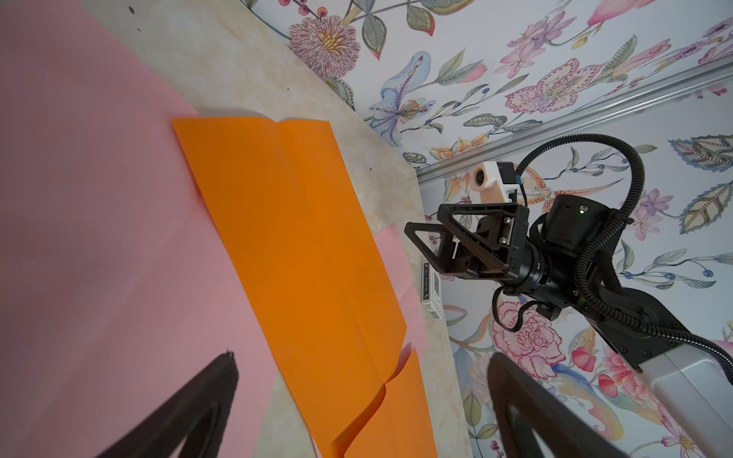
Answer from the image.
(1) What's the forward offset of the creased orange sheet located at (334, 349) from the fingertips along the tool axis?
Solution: 10.0 cm
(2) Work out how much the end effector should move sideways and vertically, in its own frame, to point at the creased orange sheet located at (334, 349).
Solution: 2.6 cm to the left, 11.5 cm down
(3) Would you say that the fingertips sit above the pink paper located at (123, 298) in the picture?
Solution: no
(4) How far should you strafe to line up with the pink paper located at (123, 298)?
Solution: 11.2 cm to the left
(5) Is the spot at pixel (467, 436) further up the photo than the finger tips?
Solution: no
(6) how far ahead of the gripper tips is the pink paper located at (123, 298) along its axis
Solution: 3.0 cm
